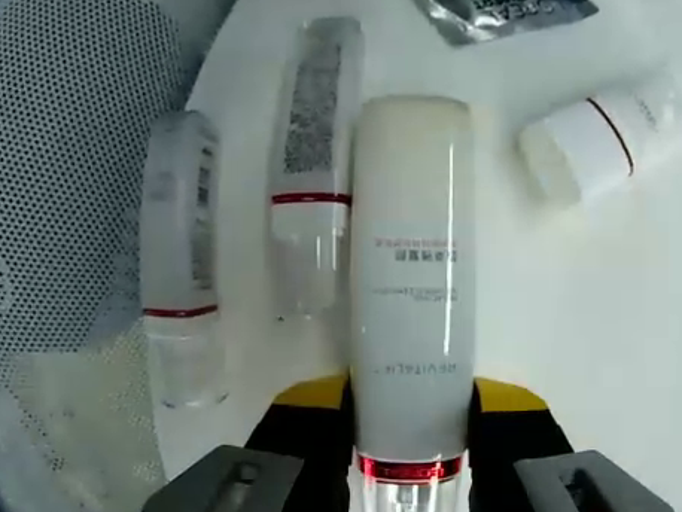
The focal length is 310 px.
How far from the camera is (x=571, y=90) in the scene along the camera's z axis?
114 mm

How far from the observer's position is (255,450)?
0.067 metres

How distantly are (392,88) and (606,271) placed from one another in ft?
0.445

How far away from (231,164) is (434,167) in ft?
0.311

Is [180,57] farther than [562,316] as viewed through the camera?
Yes

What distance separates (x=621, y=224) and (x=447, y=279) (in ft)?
0.368

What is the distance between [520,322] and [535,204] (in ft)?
0.172

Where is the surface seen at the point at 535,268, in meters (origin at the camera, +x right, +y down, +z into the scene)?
(0.082, 0.007, 0.116)

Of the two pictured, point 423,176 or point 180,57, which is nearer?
point 423,176

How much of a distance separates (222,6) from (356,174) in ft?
0.541

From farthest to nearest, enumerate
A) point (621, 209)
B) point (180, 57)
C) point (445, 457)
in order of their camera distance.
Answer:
1. point (180, 57)
2. point (621, 209)
3. point (445, 457)

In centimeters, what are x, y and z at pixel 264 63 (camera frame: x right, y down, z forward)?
(-4.4, -9.6, 13.7)

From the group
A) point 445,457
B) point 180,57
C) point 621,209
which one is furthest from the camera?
point 180,57

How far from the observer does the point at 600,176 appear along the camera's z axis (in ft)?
0.287

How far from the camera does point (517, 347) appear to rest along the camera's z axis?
116mm

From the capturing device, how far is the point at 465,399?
84mm

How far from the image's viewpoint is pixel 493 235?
0.120 m

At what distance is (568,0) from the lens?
109mm

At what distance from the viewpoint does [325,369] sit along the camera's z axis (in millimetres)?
127

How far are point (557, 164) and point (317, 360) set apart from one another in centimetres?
12.5

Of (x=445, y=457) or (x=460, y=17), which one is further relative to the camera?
(x=460, y=17)

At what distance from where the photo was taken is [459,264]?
84 millimetres

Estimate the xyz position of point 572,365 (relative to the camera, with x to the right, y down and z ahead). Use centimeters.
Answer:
(10.5, 5.5, 11.2)
